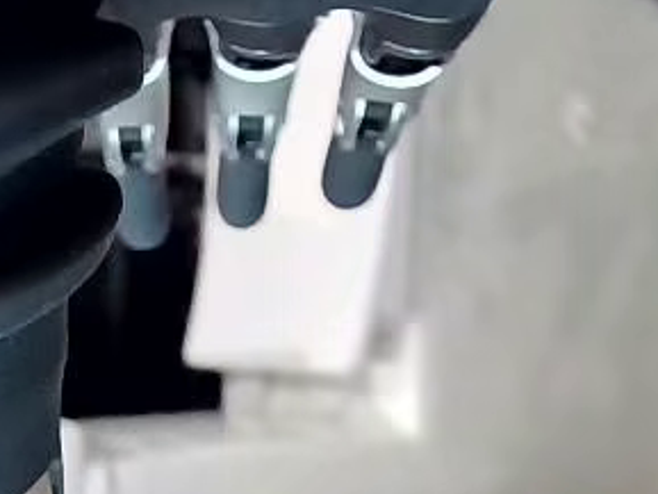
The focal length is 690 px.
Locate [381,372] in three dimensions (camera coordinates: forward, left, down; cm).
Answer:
(45.4, -3.3, 8.2)

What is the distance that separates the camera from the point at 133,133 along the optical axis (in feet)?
0.495

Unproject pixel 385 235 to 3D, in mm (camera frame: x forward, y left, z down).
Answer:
(461, -35, -6)

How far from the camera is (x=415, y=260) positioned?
47.0cm

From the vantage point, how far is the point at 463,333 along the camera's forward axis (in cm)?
48.6

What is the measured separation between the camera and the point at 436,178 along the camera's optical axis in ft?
1.595

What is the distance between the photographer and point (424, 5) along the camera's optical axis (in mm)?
124

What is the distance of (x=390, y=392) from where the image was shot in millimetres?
457

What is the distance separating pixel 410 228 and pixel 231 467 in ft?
0.639

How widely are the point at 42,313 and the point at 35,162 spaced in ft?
0.042

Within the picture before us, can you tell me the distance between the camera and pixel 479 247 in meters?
0.501

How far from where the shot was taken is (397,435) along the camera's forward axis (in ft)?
1.498

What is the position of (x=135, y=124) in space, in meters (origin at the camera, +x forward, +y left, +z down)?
(0.149, 0.042, -0.027)

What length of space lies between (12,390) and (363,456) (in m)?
0.403

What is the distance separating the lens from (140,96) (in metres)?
0.140

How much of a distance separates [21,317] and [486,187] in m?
0.476
